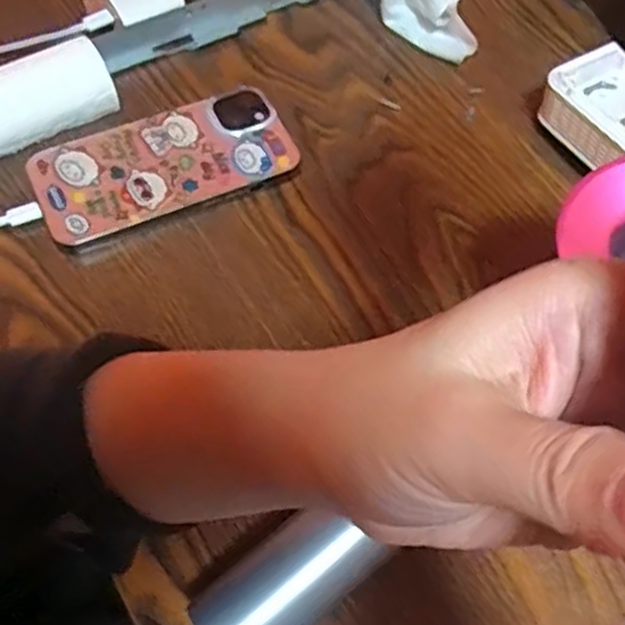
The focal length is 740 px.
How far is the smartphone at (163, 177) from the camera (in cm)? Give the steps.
Edge pixels: (38, 205), (282, 121)
Actual size across the view ≈ 14.7 cm
Size in the image = √((282 − 38)² + (205 − 121)²) = 258 px
Depth = focal length × actual size / size in the image = 740 × 14.7 / 258 = 42.2 cm
